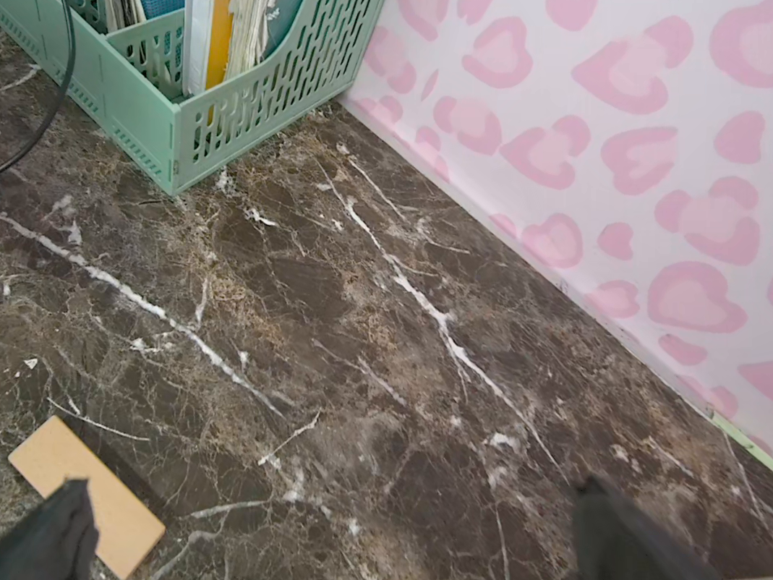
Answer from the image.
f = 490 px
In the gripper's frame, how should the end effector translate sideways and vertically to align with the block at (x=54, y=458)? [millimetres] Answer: Left by 155 mm and down by 139 mm.
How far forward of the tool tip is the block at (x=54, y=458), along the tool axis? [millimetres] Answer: About 125 mm.
